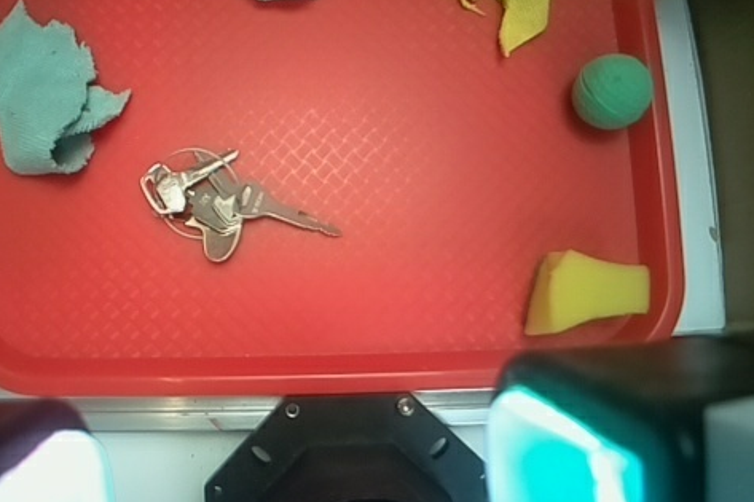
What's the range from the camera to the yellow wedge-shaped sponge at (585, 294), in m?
0.283
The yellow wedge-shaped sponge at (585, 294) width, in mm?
37
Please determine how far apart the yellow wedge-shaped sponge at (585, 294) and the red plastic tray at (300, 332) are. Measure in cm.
15.9
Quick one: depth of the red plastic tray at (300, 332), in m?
0.298
